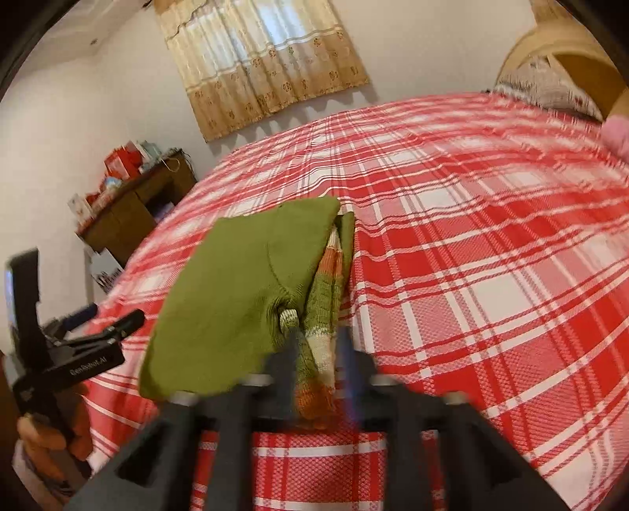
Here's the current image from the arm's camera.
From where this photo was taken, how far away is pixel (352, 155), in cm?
Its depth is about 45.8 centimeters.
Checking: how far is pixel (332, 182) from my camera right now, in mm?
It's about 371 millimeters away.
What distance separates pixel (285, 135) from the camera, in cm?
95.9 centimeters from the camera.
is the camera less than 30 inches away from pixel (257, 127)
No.
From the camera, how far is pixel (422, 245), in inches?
Roughly 8.6 inches.
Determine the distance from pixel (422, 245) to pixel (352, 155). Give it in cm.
Around 32.1 centimeters, point to point.
